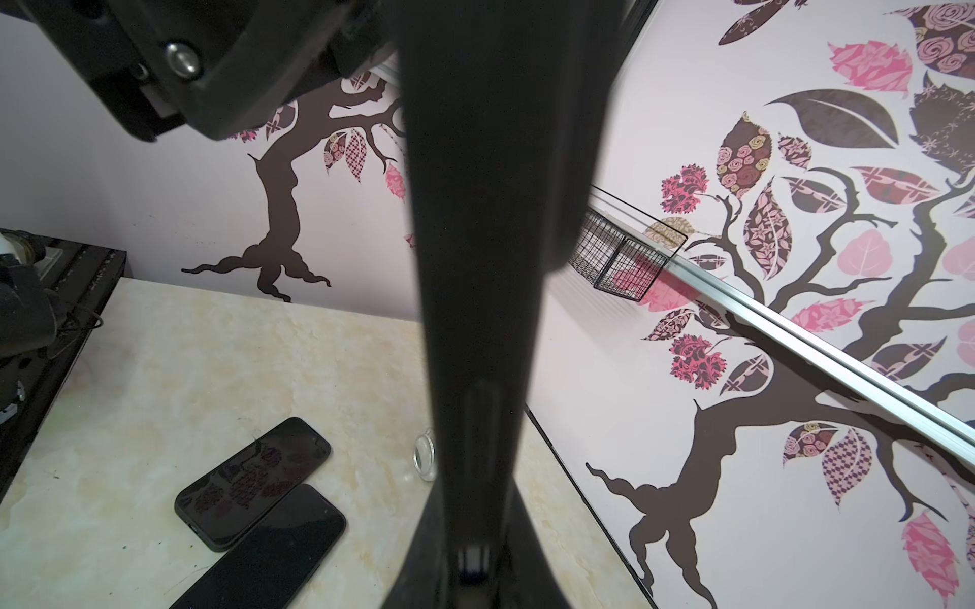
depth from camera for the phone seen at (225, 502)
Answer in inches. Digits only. 13.8
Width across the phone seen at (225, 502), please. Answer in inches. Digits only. 2.8
